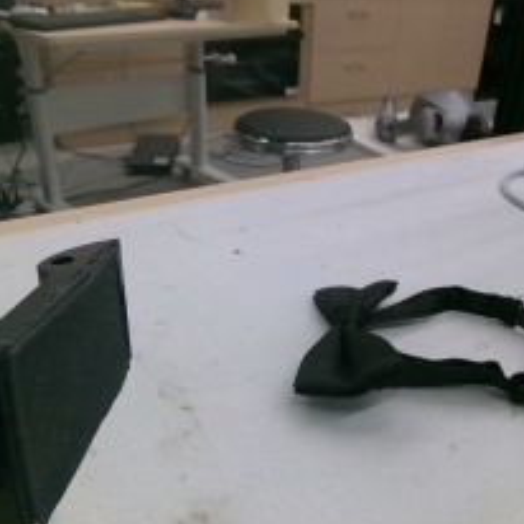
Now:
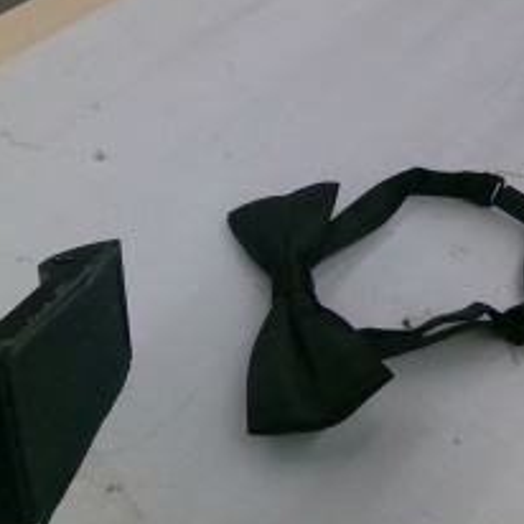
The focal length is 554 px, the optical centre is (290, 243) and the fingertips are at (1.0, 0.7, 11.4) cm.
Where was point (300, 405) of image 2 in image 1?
[335, 376]
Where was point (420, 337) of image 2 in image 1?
[439, 370]
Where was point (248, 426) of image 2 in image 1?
[293, 389]
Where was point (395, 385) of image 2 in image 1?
[412, 404]
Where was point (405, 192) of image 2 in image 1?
[449, 305]
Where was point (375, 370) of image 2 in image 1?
[395, 362]
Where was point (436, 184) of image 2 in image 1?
[473, 303]
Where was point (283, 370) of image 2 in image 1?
[328, 357]
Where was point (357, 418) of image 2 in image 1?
[376, 413]
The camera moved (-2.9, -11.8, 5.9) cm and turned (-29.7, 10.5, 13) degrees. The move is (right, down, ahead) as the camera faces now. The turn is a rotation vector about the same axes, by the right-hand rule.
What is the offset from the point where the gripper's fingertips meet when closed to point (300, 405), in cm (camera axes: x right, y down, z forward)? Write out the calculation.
In image 1: (335, 376)
Lens distortion: small
With the camera's turn undone = (335, 376) rotated by (29.7, -10.5, -13) degrees = (227, 82)
Disparity in y = 82 - 405 = -323 px
Pixels from centre = 82 - 243 = -161 px
Depth = (focal length * move down - pixels from centre * move ahead) / disparity = (554 * (-11.8) - (-161) * 5.9) / (-323) = (-6537.2 - (-949.9)) / (-323) = -5587.3 / (-323) = 17.3 cm
Right of the camera = (x - centre x) * depth / focal length = (300 - 290) * 17.3 / 554 = 0.3 cm
Down from the camera = (y - centre y) * depth / focal length = (405 - 243) * 17.3 / 554 = 5.1 cm
From the fingertips = (right, down, depth) - fingertips = (0.3, 5.1, 17.3) - (1.0, 0.7, 11.4) = (-0.7, 4.4, 5.9) cm
Is that point where the fingertips would close? no
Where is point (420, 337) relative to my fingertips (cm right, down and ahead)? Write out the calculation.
In image 1: (439, 370)
Lens distortion: small
With the camera's turn undone = (439, 370) rotated by (29.7, -10.5, -13) degrees = (327, 52)
Disparity in y = 52 - 337 = -285 px
Pixels from centre = 52 - 243 = -191 px
Depth = (focal length * move down - pixels from centre * move ahead) / disparity = (554 * (-11.8) - (-191) * 5.9) / (-285) = (-6537.2 - (-1126.9)) / (-285) = -5410.3 / (-285) = 19.0 cm
Right of the camera = (x - centre x) * depth / focal length = (420 - 290) * 19.0 / 554 = 4.5 cm
Down from the camera = (y - centre y) * depth / focal length = (337 - 243) * 19.0 / 554 = 3.2 cm
From the fingertips = (right, down, depth) - fingertips = (4.5, 3.2, 19.0) - (1.0, 0.7, 11.4) = (3.5, 2.5, 7.6) cm
Is that point where the fingertips would close? no
